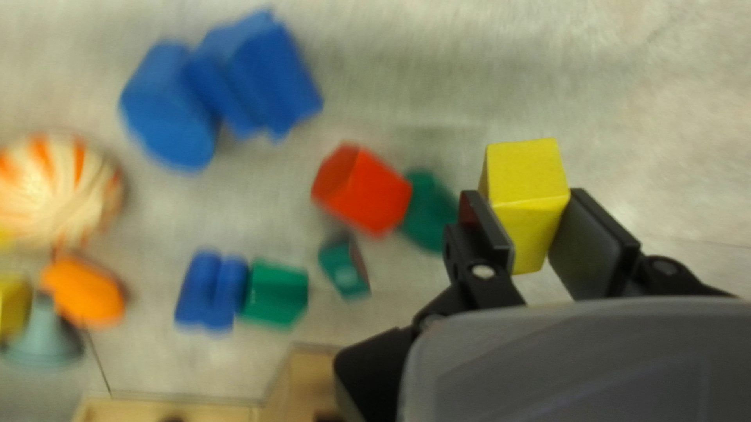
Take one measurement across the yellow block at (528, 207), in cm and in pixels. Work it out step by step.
True span ≈ 4.9 cm
Edges: (510, 142), (543, 261)
Span in the image = √((543 - 510)² + (261 - 142)²) = 123 px
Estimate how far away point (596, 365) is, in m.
0.070
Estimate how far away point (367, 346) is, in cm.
10.4
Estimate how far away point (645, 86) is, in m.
0.213
